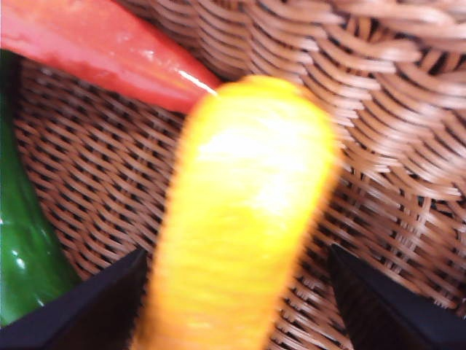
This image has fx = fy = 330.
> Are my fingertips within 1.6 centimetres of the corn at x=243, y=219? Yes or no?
no
